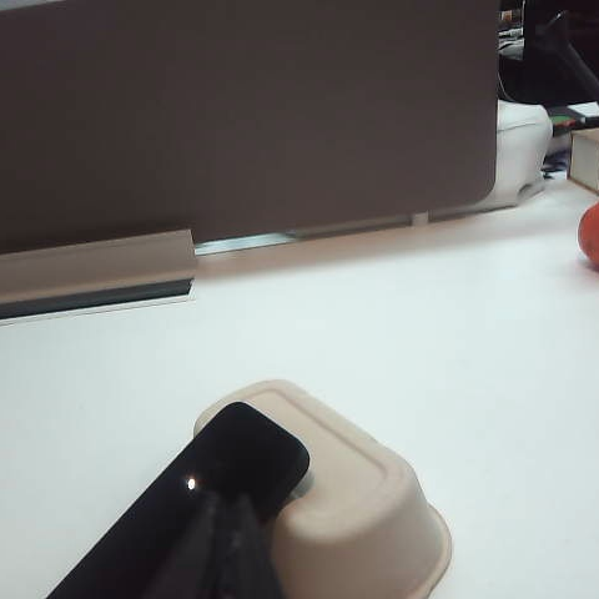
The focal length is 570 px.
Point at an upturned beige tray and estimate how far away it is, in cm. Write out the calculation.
Position in the image: (357, 501)
Edges: (275, 526), (400, 455)
Span in the image = sqrt((400 - 275)**2 + (526 - 455)**2) = 144 px
True span ~ 8.4 cm
Distance from the camera = focal length * true span / span in the image = 570 * 8.4 / 144 = 33.2 cm
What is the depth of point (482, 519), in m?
0.35
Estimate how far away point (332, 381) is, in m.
0.51
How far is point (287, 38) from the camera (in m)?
0.70
